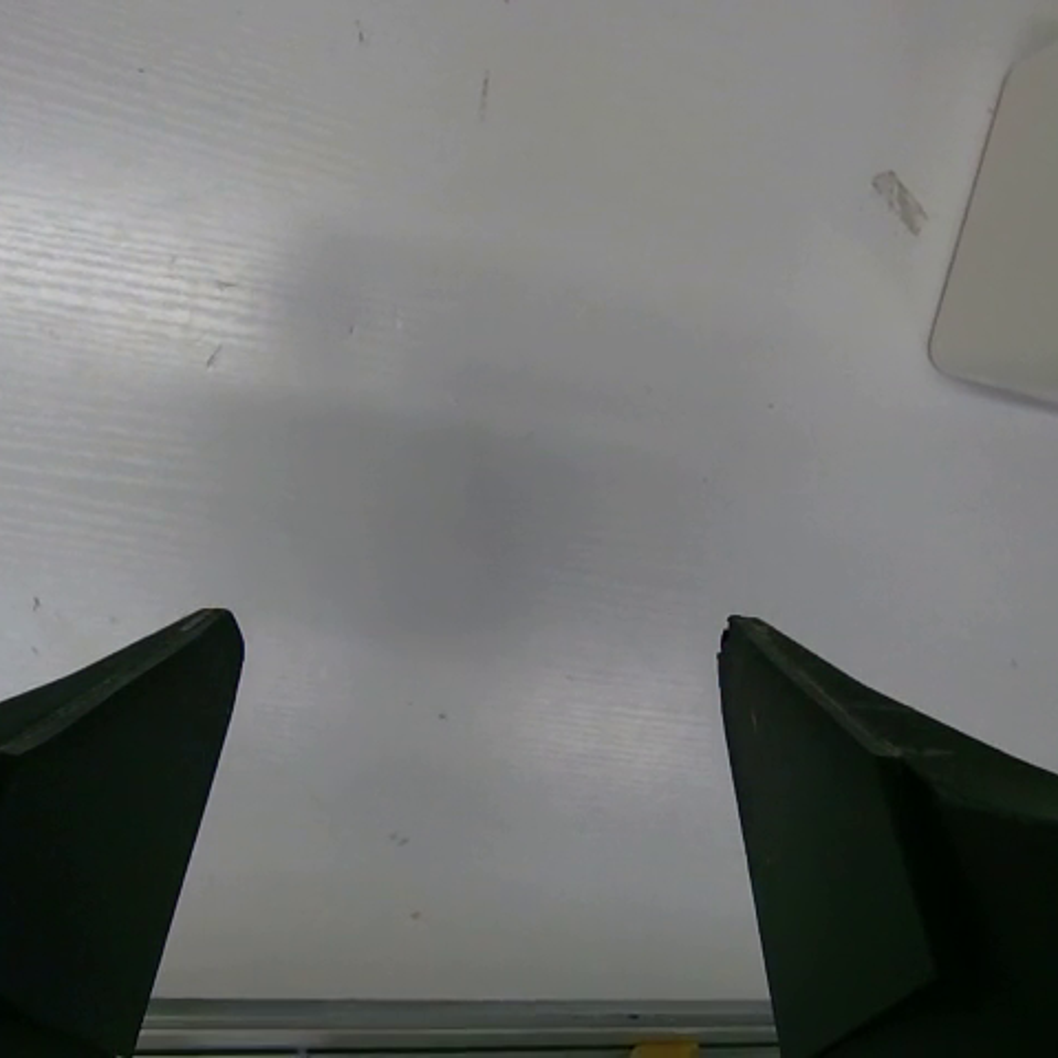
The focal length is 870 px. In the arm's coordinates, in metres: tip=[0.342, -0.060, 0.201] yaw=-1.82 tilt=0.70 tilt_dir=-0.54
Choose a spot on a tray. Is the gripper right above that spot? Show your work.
Tray: at (1030, 243)
Spot straight below the gripper: (370, 477)
Offset right in the image ≈ 0.233 m
Offset up in the image ≈ 0.087 m
Image right, in the arm's axes = (cos(yaw), sin(yaw)) = (cos(-1.82), sin(-1.82)) = (-0.247, -0.969)
Image up, in the arm's axes = (-sin(yaw), cos(yaw)) = (0.969, -0.247)
Move = offset right × image right + offset up × image up = 0.233 × (-0.247, -0.969) + 0.087 × (0.969, -0.247) = (0.027, -0.247) m
Goal = tip + move = (0.342, -0.060) + (0.027, -0.247) = (0.369, -0.307) m
Length of the move = √(0.027² + (-0.247)²) = 0.248 m
Lined up (within 0.02 m)? 0.248 ≥ 0.02, so no
